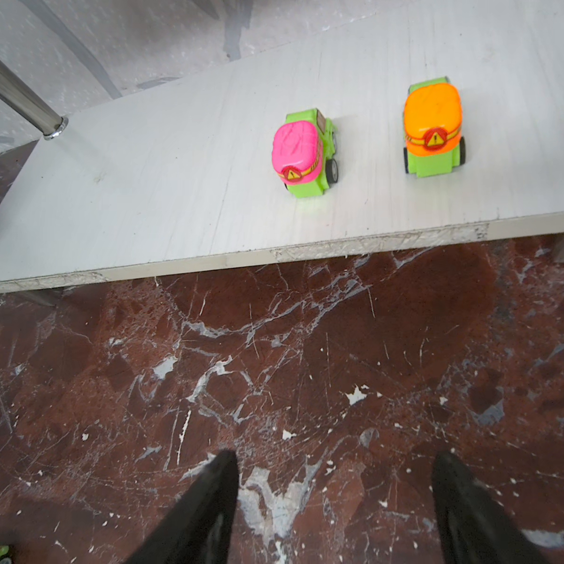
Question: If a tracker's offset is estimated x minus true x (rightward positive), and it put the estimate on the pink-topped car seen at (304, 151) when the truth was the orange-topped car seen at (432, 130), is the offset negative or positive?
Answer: negative

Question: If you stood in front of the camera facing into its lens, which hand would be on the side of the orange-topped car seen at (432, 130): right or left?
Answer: left

